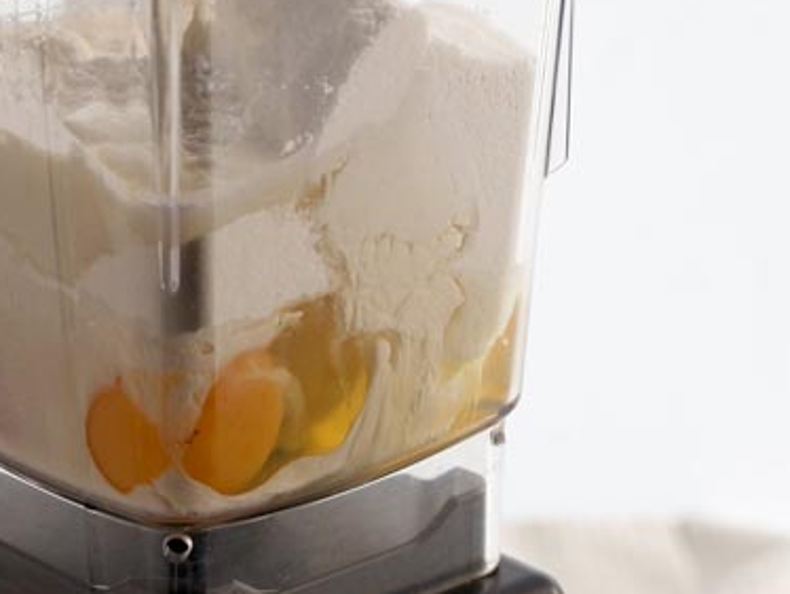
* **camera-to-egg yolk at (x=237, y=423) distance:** 69.6 cm
